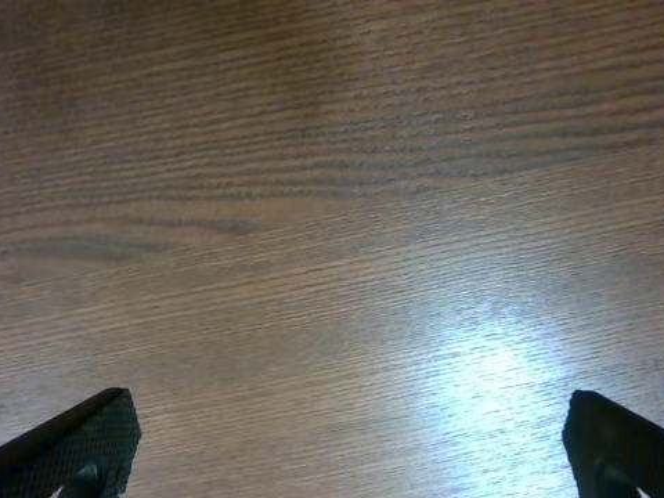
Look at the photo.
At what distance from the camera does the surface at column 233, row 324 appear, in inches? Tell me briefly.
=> The depth of the surface at column 233, row 324 is 7.7in.
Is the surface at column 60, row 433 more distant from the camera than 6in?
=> no
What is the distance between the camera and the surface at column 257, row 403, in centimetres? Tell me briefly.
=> From where the picture was taken, the surface at column 257, row 403 is about 20.6cm away.
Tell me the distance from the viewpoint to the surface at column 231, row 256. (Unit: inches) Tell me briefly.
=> From the lens, the surface at column 231, row 256 is about 7.4in away.
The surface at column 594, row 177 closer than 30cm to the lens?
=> yes
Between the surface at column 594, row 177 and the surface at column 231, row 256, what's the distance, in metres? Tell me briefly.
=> The surface at column 594, row 177 and the surface at column 231, row 256 are 0.153m apart.
